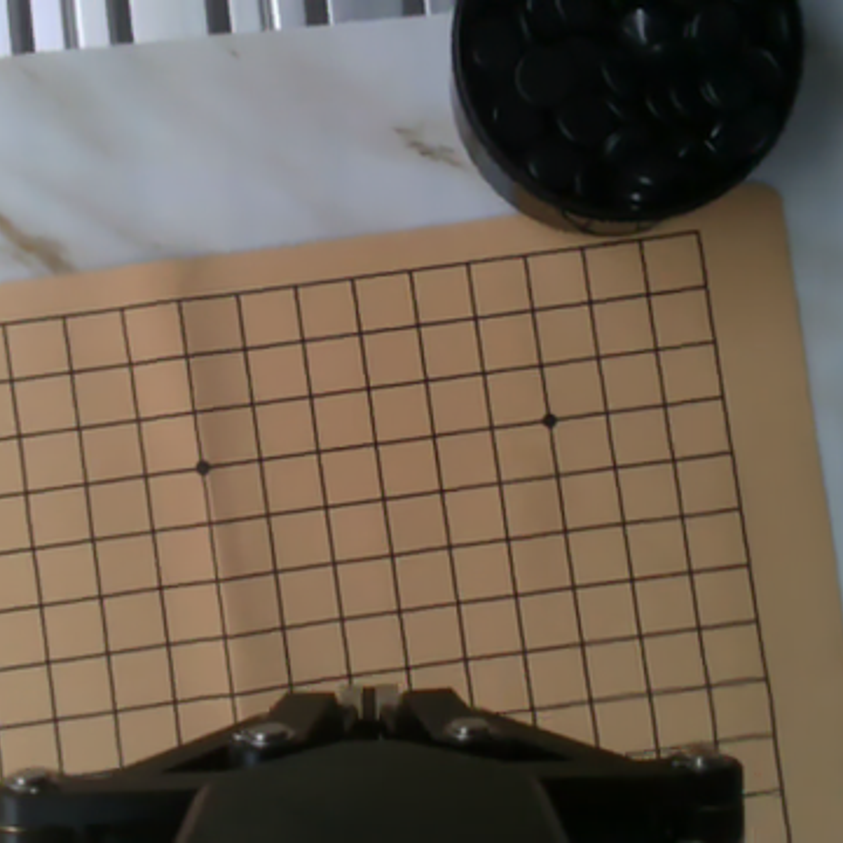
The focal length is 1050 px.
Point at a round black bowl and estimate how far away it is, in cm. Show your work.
Pixel: (624, 94)
Opposite edges: (455, 117), (785, 117)
Size in pixels = 785 - 455 = 330 px
Actual size: about 12.2 cm
Depth = focal length * actual size / size in pixels = 1050 * 12.2 / 330 = 38.8 cm
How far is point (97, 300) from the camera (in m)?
0.426
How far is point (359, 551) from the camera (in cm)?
42.6
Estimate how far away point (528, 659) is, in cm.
42.7
